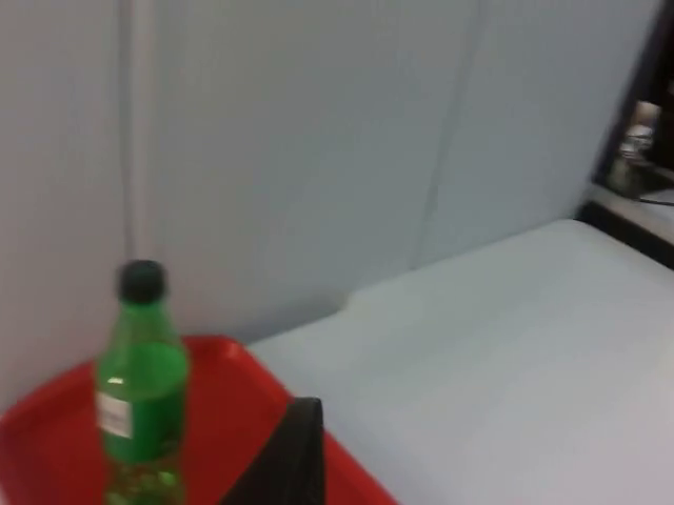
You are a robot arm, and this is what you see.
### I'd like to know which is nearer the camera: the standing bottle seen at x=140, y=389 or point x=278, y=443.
point x=278, y=443

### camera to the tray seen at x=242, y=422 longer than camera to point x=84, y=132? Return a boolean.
true

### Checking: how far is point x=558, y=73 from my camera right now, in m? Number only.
0.863

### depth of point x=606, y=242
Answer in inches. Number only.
41.7

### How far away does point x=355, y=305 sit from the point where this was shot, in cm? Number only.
81.1

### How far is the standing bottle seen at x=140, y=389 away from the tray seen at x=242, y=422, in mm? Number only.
210

